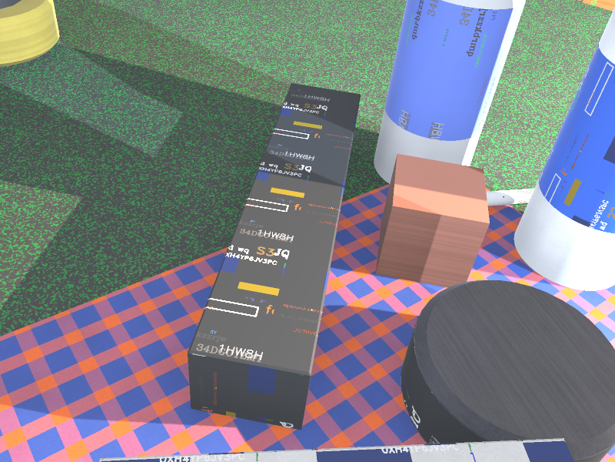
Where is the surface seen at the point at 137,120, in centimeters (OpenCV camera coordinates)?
(-11.5, -7.4, 39.3)

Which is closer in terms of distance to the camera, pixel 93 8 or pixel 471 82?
pixel 471 82

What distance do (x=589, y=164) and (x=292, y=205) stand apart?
0.456 ft

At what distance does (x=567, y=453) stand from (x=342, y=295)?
0.143 meters

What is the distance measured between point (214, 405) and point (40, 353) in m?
0.080

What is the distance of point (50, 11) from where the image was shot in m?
0.442

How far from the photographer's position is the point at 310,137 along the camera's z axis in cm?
32.4

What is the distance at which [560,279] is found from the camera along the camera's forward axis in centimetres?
30.8

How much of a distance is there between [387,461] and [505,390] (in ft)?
0.260

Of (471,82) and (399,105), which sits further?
(399,105)

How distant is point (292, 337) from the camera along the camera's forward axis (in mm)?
218

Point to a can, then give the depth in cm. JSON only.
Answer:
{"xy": [510, 370], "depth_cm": 22.0}

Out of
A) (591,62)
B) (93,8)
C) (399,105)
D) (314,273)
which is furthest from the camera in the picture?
(93,8)

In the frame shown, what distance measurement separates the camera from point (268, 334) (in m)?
0.218

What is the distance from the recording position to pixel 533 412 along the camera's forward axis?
0.207 meters

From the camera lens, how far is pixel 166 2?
21.72 inches

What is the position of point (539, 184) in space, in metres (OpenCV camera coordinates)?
(0.122, -0.025, 0.307)

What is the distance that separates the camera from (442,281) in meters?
0.298
